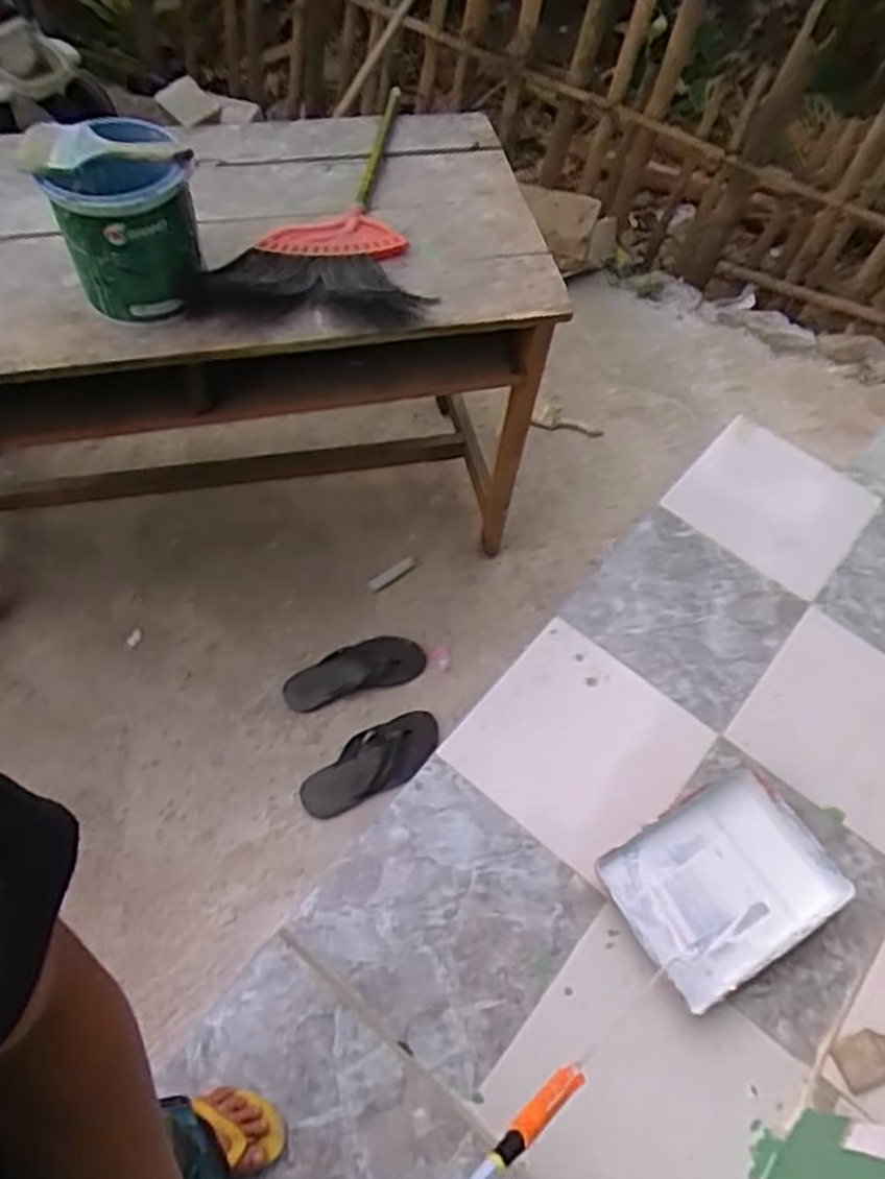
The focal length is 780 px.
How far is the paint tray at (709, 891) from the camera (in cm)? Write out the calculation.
Opposite edges: (639, 946), (803, 823)
Physical size ≈ 35.7 cm
Size in pixels = √((803 − 639)² + (946 − 823)²) = 205 px
Distance from the camera = focal length × physical size ÷ size in pixels = 780 × 35.7 ÷ 205 = 135.8 cm
